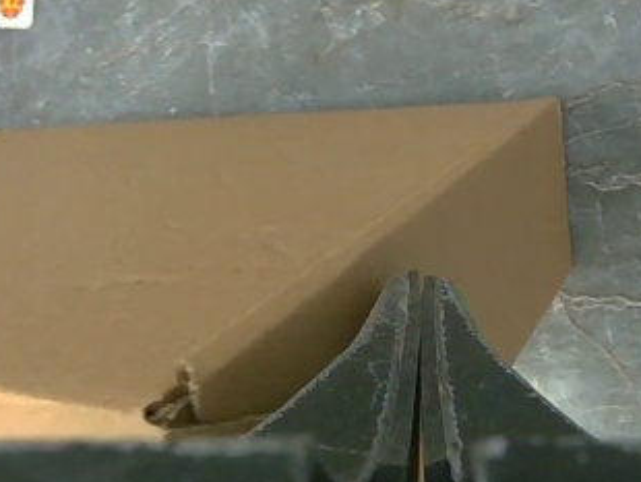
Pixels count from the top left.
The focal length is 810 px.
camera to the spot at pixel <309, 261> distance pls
Somewhere near 5.8 inches.

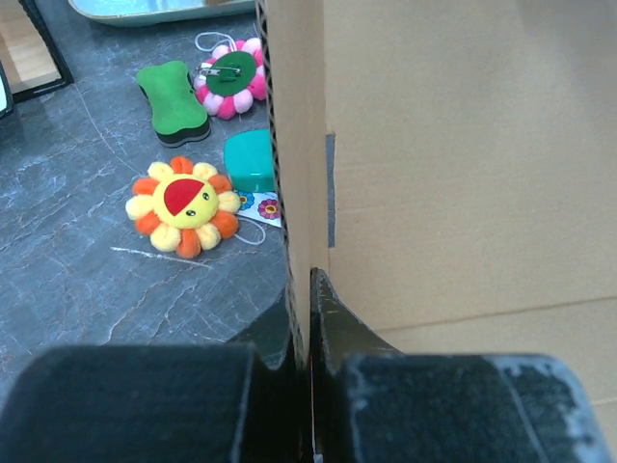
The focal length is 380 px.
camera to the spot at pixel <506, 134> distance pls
Somewhere near 7.3 inches.

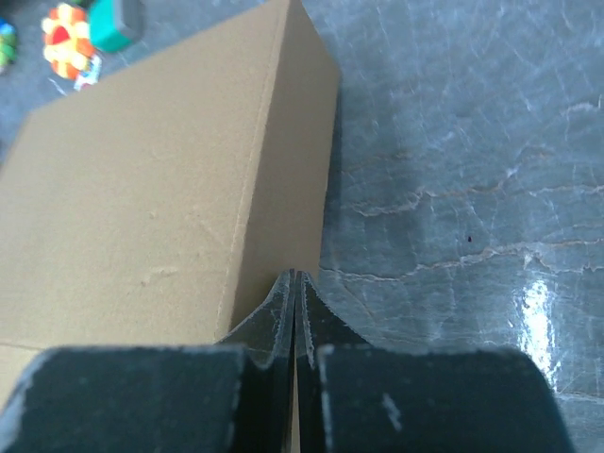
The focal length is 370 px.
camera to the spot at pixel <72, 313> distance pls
Somewhere near 6.6 inches.

